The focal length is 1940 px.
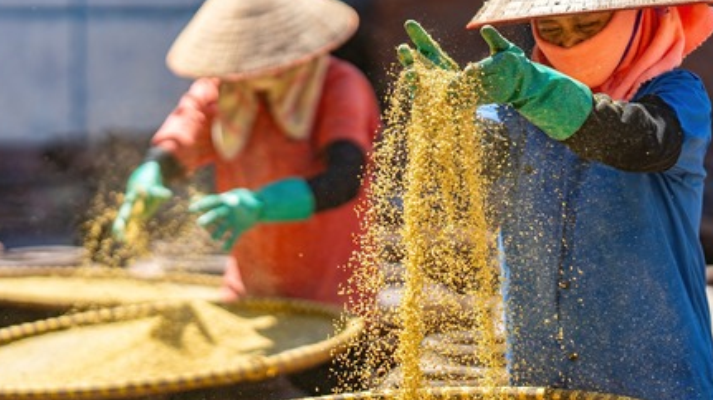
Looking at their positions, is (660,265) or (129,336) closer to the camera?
(660,265)

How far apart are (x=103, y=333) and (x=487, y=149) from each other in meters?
1.75

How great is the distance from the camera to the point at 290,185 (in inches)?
221

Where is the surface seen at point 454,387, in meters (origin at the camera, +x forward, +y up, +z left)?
(3.65, -0.35, -0.18)

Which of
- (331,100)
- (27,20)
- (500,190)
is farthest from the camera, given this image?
(27,20)

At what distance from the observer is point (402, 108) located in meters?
3.60

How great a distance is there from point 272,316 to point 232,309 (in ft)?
0.42

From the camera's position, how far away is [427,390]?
3539mm

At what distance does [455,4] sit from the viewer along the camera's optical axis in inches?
435

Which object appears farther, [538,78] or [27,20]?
[27,20]

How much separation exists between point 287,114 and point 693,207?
7.91ft

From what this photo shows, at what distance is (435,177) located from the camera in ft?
11.4

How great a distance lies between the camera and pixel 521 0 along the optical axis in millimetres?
3619

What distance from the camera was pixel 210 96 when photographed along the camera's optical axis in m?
6.17

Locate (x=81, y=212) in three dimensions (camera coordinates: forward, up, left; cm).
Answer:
(1188, -8, 167)

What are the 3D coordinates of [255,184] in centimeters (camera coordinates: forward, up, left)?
(604, 5, 31)

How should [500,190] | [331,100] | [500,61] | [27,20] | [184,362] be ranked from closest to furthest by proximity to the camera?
[500,61]
[500,190]
[184,362]
[331,100]
[27,20]

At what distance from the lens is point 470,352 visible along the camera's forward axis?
4.20m

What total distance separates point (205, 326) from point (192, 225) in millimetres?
3775

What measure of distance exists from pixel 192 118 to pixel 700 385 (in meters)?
2.81

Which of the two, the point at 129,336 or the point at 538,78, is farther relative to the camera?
the point at 129,336

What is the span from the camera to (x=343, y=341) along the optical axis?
4926 millimetres

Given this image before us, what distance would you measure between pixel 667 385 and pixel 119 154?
899 centimetres
